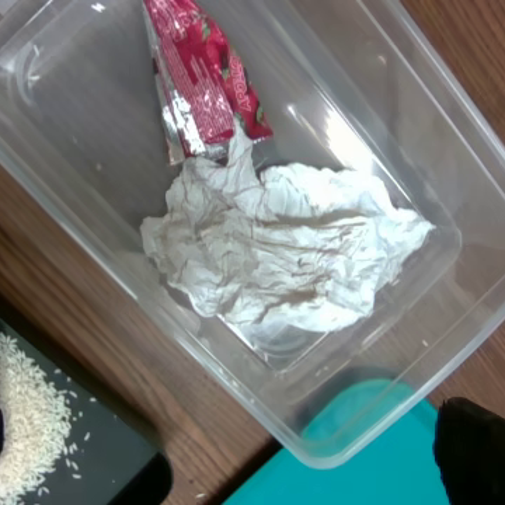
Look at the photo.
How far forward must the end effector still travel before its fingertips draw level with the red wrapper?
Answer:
213 mm
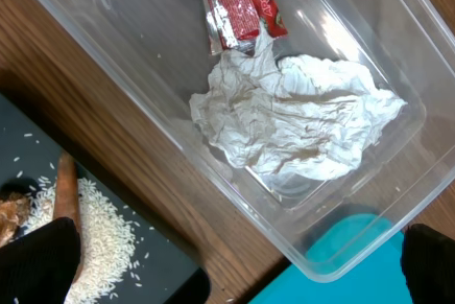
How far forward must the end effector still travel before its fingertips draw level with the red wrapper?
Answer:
213 mm
